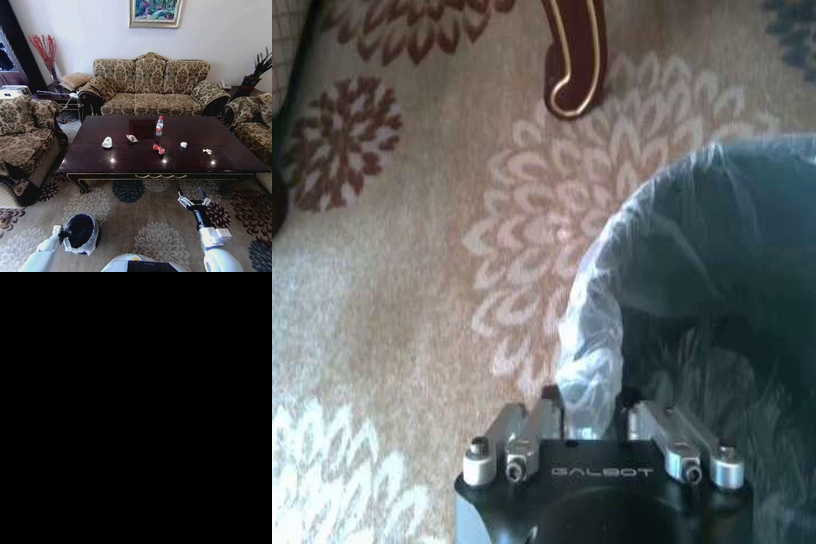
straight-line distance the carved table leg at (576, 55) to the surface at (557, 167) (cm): 13
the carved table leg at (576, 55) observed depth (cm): 54
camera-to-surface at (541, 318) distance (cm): 46
